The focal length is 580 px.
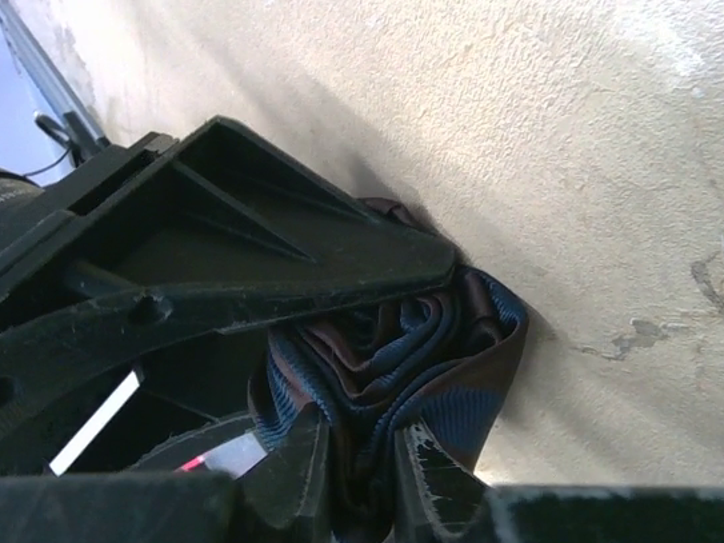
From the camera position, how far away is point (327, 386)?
0.145m

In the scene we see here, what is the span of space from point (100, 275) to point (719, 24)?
0.130m

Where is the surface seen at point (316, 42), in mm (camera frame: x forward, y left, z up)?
(178, 14, 70)

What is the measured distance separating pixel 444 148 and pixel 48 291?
0.101 meters

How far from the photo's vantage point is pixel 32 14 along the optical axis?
1.707 feet

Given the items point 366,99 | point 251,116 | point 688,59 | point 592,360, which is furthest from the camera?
point 251,116

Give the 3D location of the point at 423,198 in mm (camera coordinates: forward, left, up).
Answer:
(167, -18, 21)

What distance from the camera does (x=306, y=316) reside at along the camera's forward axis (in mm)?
155

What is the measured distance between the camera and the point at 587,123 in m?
0.113

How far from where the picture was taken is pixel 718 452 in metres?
0.120

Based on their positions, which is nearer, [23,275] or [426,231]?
[23,275]

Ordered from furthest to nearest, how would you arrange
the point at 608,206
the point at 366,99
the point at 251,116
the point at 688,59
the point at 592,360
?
the point at 251,116 > the point at 366,99 > the point at 592,360 > the point at 608,206 > the point at 688,59

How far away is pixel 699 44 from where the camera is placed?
9.0 cm

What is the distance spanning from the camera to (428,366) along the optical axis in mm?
149

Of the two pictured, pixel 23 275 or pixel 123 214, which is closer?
pixel 23 275

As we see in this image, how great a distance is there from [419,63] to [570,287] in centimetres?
6.6

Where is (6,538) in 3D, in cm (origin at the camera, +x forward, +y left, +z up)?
(3.2, 1.9, -1.5)

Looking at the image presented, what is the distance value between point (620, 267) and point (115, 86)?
37.6cm

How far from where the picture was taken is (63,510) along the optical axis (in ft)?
0.107

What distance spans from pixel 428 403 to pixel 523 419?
0.051m

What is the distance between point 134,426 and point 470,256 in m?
0.112

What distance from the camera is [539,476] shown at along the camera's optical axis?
0.180 m

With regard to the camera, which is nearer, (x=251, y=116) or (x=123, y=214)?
(x=123, y=214)
